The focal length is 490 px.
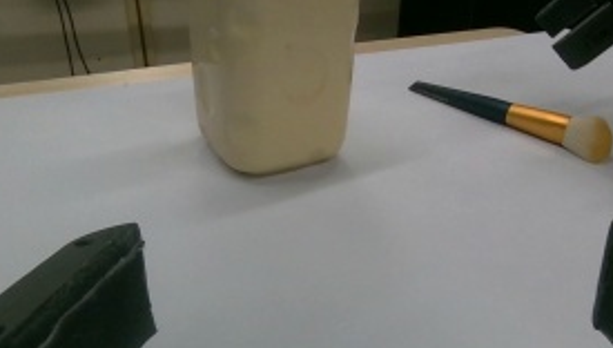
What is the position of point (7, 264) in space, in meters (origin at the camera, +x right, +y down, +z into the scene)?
(-0.137, 0.042, 0.223)

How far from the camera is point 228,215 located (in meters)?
0.263

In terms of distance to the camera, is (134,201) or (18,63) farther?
(18,63)

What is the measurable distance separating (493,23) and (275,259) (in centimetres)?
145.2

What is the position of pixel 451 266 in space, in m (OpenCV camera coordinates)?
(0.072, 0.046, 0.235)

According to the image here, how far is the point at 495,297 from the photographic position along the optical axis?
217mm

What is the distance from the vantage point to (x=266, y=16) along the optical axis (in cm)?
24.6

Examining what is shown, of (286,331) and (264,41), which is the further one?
(264,41)

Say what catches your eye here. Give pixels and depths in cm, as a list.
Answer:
- cup (270, 65): 26.0 cm
- brush (520, 117): 37.2 cm

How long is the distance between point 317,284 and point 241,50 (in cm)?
12.4

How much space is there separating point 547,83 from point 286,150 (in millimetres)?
323

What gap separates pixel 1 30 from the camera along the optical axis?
1.255m

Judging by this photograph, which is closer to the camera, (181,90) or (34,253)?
(34,253)

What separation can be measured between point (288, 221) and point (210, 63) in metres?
0.098

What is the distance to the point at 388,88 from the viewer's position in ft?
1.458

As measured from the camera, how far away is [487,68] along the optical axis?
51.2 cm

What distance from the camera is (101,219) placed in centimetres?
25.6

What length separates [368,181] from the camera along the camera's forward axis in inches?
11.87
